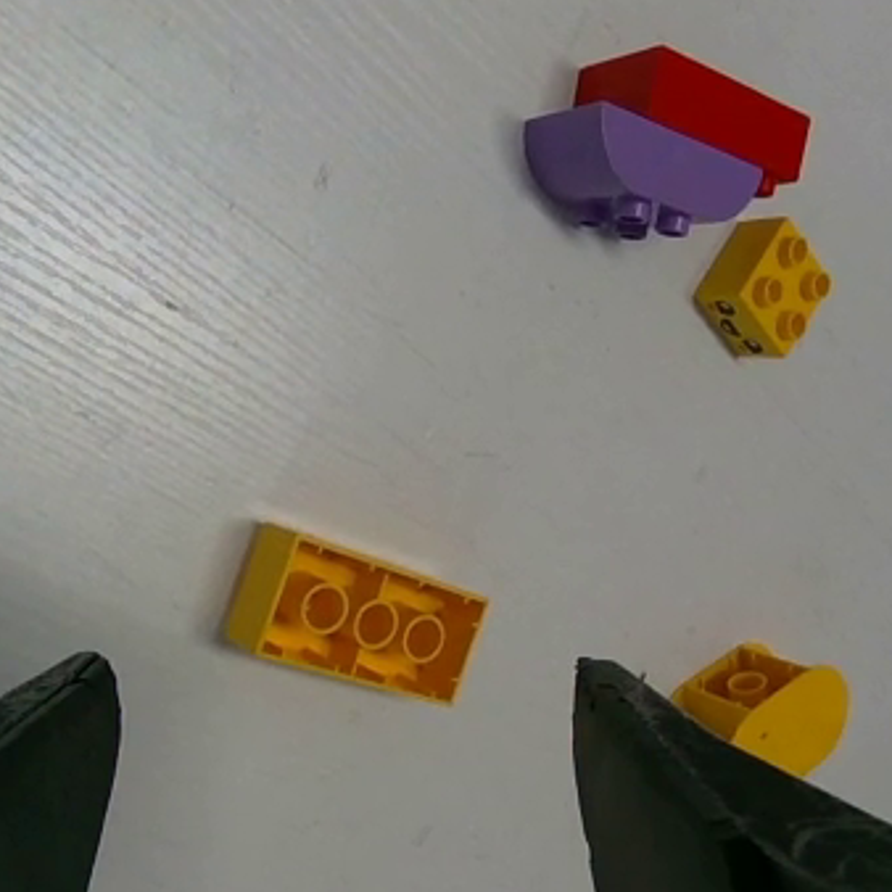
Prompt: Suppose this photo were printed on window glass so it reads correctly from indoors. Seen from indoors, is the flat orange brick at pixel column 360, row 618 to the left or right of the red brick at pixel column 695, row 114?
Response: Left

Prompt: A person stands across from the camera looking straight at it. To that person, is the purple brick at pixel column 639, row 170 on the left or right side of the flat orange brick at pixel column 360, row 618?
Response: Left

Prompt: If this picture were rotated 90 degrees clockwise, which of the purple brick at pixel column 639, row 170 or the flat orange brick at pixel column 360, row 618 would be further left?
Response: The flat orange brick

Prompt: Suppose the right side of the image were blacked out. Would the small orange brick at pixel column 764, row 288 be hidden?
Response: Yes

